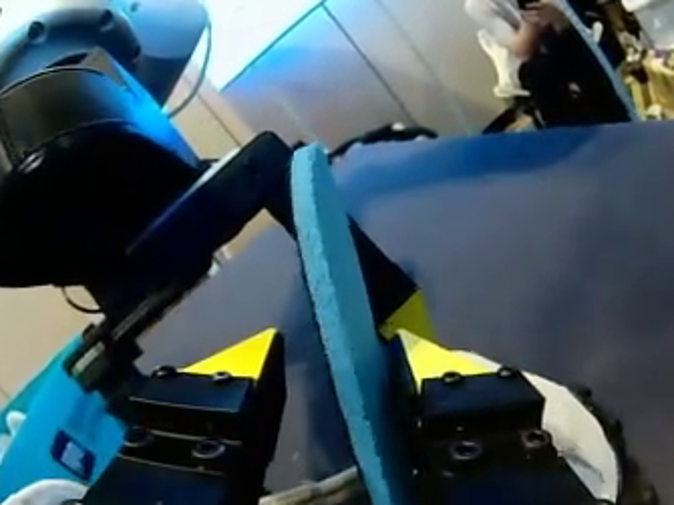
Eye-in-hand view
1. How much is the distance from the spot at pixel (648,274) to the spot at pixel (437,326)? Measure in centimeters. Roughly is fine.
16
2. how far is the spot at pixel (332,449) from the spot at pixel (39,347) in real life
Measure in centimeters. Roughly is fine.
248
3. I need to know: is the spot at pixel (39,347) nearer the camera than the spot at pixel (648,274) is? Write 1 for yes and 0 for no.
0
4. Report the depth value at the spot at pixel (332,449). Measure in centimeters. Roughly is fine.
29
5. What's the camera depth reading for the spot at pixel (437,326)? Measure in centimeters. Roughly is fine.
32
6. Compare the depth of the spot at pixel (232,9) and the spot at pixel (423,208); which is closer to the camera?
spot at pixel (423,208)
